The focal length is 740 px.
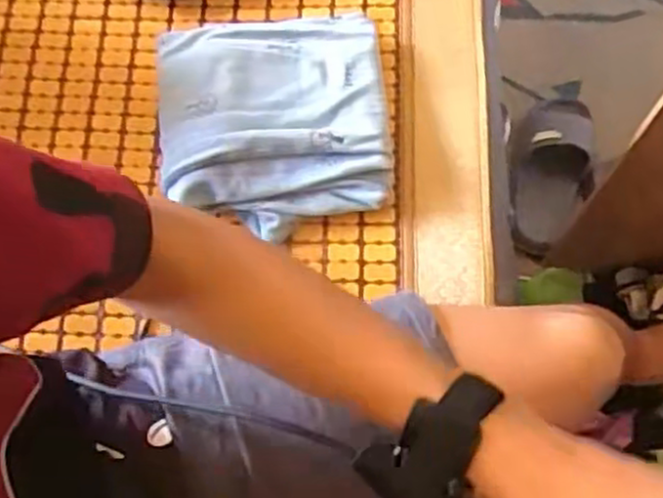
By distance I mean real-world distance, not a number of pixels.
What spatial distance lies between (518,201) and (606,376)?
80.4 cm

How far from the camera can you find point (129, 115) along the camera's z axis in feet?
2.41

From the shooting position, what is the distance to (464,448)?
1.190ft

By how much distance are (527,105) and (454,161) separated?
2.366 feet

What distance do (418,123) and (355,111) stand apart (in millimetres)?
85

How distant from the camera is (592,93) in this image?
4.602ft

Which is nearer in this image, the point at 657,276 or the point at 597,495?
the point at 597,495

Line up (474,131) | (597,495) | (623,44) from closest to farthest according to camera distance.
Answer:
1. (597,495)
2. (474,131)
3. (623,44)

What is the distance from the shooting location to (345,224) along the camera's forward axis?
67.8cm

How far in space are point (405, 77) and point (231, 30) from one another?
179 millimetres

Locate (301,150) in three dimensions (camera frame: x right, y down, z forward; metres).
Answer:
(-0.027, -0.087, 0.656)

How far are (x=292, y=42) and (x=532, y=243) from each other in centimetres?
66.9

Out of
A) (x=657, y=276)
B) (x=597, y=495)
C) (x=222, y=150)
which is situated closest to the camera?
(x=597, y=495)

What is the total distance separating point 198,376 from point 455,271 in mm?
255

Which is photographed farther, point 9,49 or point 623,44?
point 623,44

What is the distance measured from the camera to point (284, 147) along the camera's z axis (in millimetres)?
656

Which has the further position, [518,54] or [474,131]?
[518,54]

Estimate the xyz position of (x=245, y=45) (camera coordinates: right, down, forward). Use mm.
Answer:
(-84, -198, 720)

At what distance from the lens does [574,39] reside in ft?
4.64

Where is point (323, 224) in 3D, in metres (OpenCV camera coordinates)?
(-0.007, -0.023, 0.679)

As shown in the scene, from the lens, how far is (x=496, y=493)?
0.34 metres

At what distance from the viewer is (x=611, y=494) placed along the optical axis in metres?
0.33

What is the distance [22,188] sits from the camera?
0.32 meters
